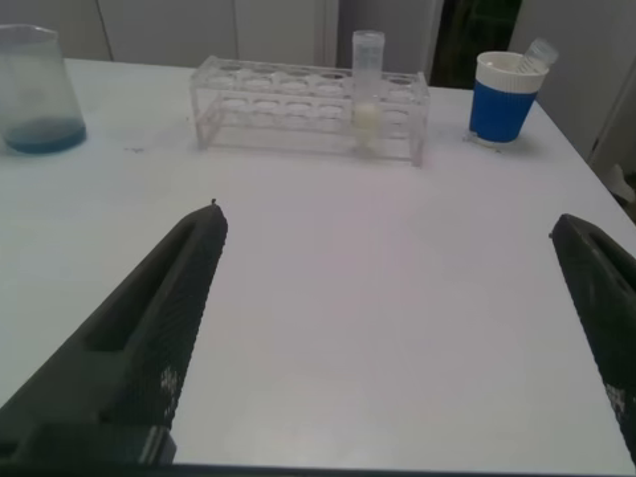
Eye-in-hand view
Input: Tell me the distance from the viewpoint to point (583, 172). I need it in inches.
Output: 17.7 in
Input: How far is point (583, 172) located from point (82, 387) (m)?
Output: 0.511 m
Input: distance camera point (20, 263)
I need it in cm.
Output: 33.0 cm
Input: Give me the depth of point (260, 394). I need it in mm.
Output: 246 mm
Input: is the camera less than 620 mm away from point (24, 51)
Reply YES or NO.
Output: YES
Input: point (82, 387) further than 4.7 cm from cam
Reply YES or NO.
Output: YES
